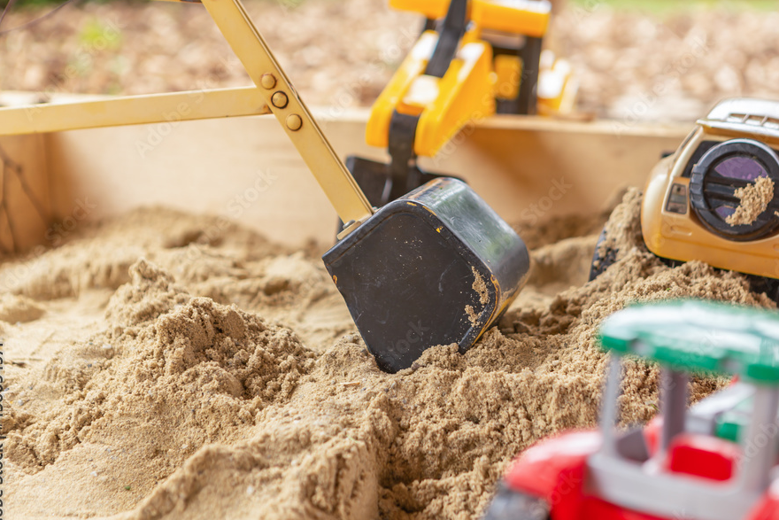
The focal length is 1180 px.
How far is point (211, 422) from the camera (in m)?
0.850
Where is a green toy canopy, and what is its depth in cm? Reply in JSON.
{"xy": [721, 338], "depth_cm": 63.5}
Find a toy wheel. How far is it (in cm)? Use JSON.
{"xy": [733, 177], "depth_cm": 92.2}
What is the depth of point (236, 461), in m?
0.775
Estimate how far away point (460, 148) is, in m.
1.257
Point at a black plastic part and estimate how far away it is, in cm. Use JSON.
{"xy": [428, 272], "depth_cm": 89.6}
